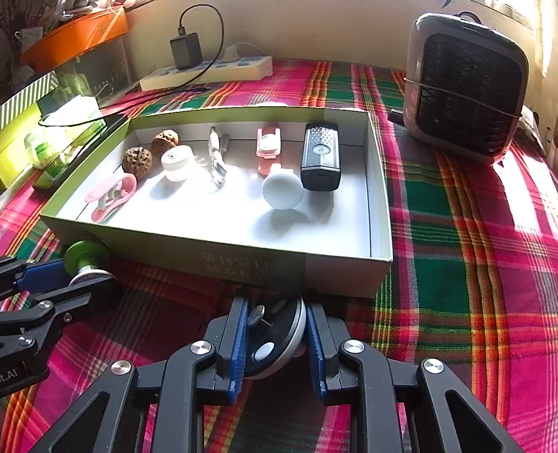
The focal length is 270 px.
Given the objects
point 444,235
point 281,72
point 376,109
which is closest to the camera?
point 444,235

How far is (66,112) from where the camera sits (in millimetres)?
288

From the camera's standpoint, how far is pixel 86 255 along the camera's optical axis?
0.434 feet

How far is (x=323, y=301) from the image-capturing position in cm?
13.4

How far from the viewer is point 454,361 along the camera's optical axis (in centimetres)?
10.2

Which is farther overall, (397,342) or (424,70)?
(424,70)

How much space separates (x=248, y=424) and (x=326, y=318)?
2.46 inches

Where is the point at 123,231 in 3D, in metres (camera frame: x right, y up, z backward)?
(-0.085, -0.003, -0.128)

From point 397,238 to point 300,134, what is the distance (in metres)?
0.126

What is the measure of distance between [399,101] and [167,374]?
380 millimetres

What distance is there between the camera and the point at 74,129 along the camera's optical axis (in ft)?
0.975

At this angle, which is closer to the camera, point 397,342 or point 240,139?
point 397,342

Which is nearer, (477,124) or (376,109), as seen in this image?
(477,124)

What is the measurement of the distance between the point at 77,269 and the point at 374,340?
0.573 feet

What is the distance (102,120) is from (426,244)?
1.539 ft

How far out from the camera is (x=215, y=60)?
39.9cm

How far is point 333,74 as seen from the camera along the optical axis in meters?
0.387

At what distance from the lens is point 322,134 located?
0.193 metres

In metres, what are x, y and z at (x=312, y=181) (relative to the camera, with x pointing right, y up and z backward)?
(0.023, 0.031, -0.177)

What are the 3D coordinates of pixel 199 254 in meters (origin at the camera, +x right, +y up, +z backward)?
(-0.039, -0.014, -0.126)

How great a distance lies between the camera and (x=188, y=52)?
381 millimetres

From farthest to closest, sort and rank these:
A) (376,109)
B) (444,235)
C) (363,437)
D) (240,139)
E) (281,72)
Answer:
(281,72) > (376,109) > (240,139) > (444,235) > (363,437)

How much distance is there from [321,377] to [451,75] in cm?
23.7
